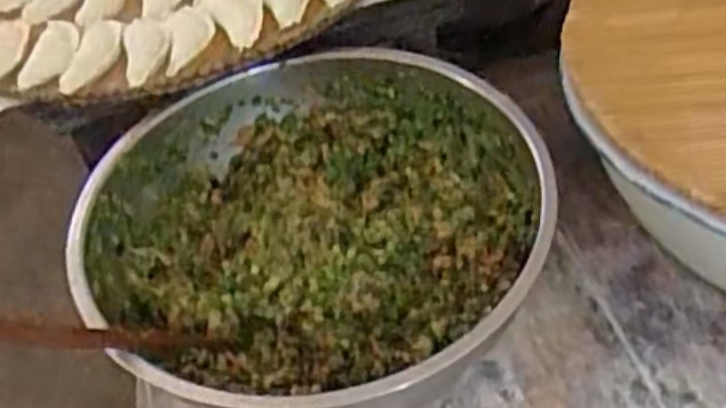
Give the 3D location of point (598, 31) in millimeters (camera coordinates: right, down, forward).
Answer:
(158, -116, 599)

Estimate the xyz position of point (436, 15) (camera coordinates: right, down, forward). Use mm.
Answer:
(59, -149, 720)

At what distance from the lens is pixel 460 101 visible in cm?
65.6

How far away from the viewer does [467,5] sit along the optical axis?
71.8 cm

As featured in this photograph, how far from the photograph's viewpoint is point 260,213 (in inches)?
26.23

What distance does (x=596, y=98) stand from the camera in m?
0.550

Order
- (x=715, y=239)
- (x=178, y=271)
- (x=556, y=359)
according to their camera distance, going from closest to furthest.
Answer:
(x=715, y=239)
(x=556, y=359)
(x=178, y=271)

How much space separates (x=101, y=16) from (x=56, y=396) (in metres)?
0.983

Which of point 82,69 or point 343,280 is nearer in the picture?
point 343,280

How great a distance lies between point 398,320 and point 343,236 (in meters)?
0.072

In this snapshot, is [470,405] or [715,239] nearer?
[715,239]

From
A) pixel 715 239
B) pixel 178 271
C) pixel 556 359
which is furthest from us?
pixel 178 271

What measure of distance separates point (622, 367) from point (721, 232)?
0.134 m

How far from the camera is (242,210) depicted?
678 mm

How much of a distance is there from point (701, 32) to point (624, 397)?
24.4 cm

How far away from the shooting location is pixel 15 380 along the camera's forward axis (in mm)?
1614

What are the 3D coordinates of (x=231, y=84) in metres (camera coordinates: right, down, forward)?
(-0.097, -0.090, 0.704)

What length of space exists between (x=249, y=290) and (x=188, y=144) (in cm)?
14.2

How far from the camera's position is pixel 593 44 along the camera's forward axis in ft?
1.939

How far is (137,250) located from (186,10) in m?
0.186

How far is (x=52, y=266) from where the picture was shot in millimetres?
1811

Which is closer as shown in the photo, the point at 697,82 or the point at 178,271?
the point at 697,82

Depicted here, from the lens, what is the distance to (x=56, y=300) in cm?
178.8
